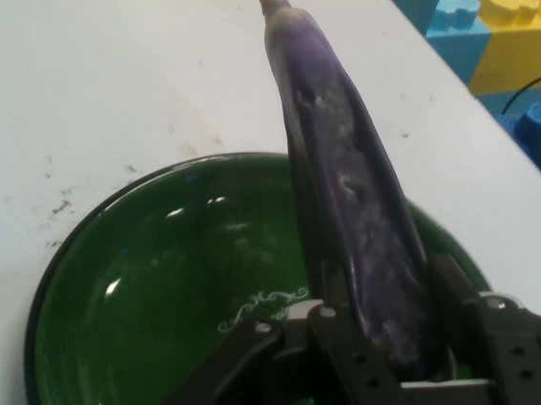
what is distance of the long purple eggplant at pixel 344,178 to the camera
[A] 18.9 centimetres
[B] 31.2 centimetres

[A]

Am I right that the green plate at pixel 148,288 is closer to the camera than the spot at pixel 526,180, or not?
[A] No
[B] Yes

[B]

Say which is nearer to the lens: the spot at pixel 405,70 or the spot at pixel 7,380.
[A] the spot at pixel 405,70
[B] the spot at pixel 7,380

[B]

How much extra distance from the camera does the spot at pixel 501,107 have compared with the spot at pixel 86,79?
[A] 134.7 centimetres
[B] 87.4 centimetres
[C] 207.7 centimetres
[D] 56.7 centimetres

[B]

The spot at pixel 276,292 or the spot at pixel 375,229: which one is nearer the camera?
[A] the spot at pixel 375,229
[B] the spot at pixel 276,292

[A]

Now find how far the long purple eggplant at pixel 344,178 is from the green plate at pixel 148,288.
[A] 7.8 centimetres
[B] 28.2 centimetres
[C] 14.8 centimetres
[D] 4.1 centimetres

[C]

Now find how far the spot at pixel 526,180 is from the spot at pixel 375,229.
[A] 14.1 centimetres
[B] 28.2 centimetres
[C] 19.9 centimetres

[B]

